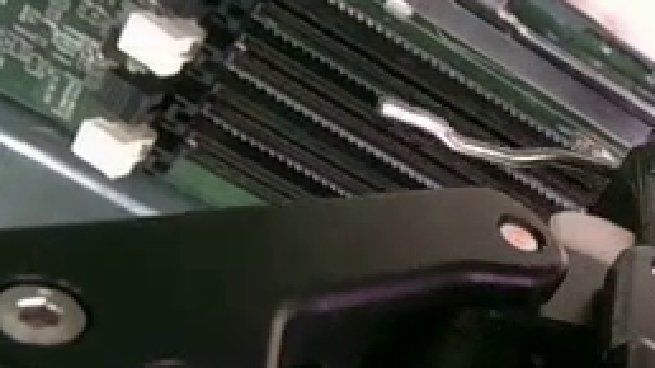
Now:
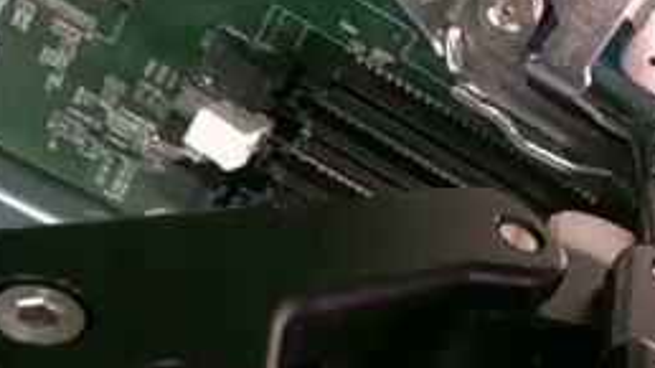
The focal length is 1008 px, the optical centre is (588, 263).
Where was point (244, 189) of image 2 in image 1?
[180, 97]
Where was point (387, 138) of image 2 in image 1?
[320, 52]
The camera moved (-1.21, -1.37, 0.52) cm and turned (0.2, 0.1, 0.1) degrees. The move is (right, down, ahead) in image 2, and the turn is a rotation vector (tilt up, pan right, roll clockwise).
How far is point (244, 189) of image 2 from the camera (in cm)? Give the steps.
Same point in image 1: (180, 97)
Lens distortion: small
Without the rotation = (180, 97) rotated by (-0.2, -0.1, -0.1) degrees = (178, 101)
Parallax in y = 101 - 189 = -88 px
Pixels from centre = 101 - 263 = -162 px
Depth = (focal length × move down - pixels from centre × move ahead) / parallax = (1008 × (-1.37) - (-162) × 0.52) / (-88) = (-1380.96 - (-84.24)) / (-88) = -1296.72 / (-88) = 14.7 cm
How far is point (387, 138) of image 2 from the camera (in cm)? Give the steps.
Same point in image 1: (320, 52)
Lens distortion: small
Without the rotation = (320, 52) rotated by (-0.2, -0.1, -0.1) degrees = (318, 56)
Parallax in y = 56 - 138 = -82 px
Pixels from centre = 56 - 263 = -207 px
Depth = (focal length × move down - pixels from centre × move ahead) / parallax = (1008 × (-1.37) - (-207) × 0.52) / (-82) = (-1380.96 - (-107.64)) / (-82) = -1273.32 / (-82) = 15.5 cm
